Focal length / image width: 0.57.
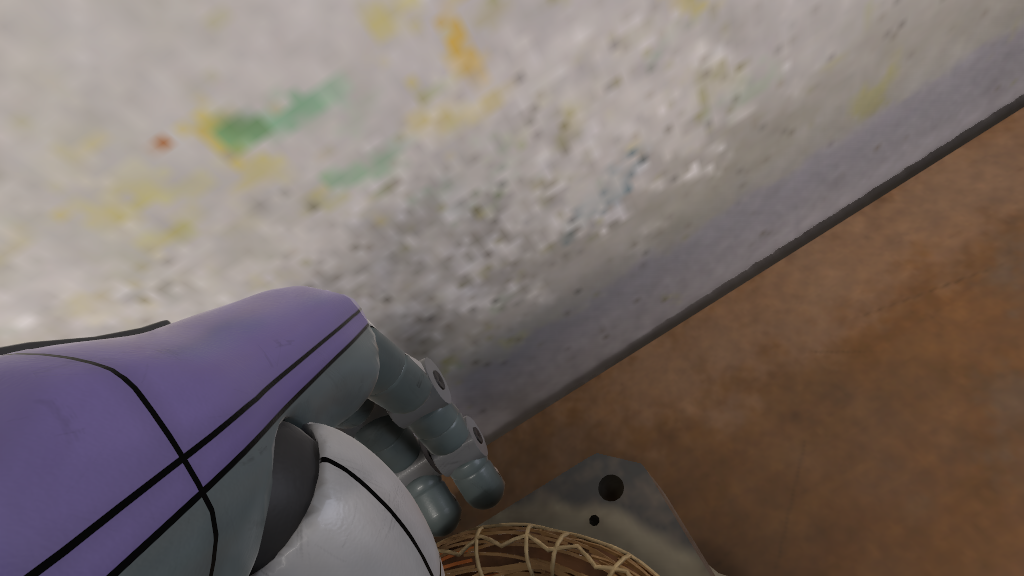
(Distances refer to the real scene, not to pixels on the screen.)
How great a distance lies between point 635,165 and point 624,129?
0.066 ft

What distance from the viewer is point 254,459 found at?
7.3 cm

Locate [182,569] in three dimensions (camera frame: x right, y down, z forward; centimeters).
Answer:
(-3.3, 2.8, 5.9)

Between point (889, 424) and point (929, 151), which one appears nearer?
point (889, 424)

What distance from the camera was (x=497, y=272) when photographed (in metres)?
0.258

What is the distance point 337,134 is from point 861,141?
25.3cm

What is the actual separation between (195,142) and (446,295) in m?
0.114

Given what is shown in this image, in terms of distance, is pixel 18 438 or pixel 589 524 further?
pixel 589 524

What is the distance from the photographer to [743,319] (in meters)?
0.258

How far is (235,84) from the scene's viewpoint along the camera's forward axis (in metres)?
0.167

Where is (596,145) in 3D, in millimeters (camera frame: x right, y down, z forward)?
(33, -55, 231)

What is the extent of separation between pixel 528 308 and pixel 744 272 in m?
0.134

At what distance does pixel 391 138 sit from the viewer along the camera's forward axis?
0.196m

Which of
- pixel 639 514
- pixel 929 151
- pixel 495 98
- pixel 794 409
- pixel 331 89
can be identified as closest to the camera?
pixel 639 514

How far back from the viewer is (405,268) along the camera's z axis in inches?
9.29

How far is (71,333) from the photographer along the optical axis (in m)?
0.199

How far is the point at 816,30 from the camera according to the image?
23.5 cm

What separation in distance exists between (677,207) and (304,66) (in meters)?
0.173

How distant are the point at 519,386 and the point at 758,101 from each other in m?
0.181

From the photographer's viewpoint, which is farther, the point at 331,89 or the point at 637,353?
the point at 637,353

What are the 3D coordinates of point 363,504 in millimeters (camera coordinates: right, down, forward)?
(-21, 31, 85)

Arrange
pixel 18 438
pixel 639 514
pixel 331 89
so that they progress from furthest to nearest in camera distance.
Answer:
pixel 331 89 > pixel 639 514 > pixel 18 438

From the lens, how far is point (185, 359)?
7.5 cm
